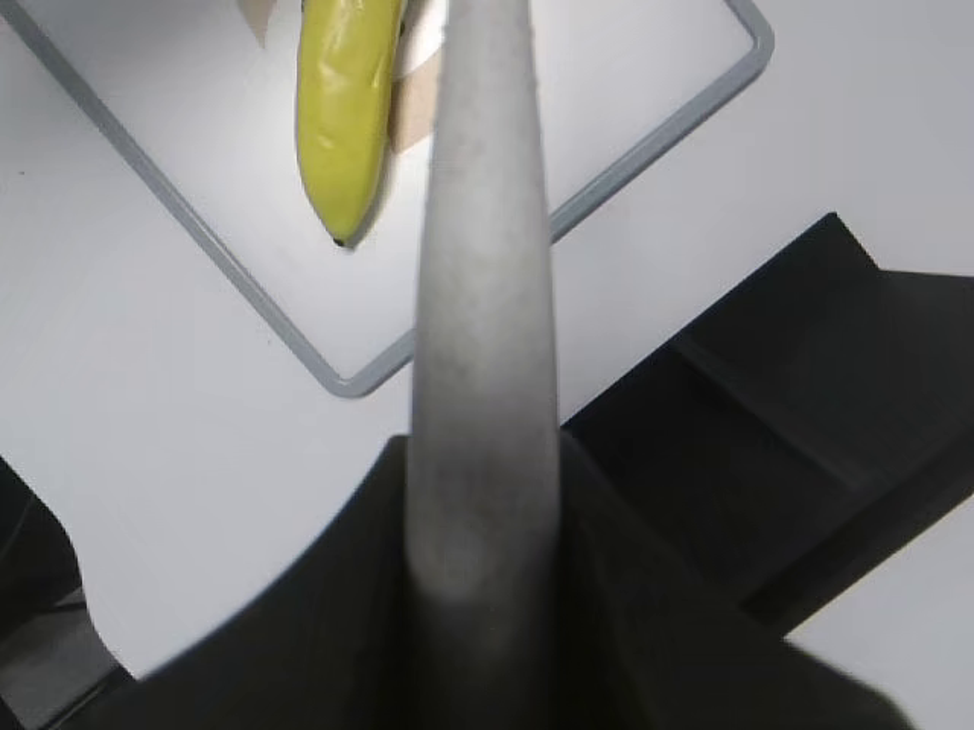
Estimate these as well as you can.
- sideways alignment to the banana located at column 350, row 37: left by 1.6 inches
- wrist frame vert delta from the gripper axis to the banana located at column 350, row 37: up by 2.4 inches
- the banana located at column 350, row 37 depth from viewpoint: 10.1 inches
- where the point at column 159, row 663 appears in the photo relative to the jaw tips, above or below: below
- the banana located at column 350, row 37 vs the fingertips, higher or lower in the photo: higher
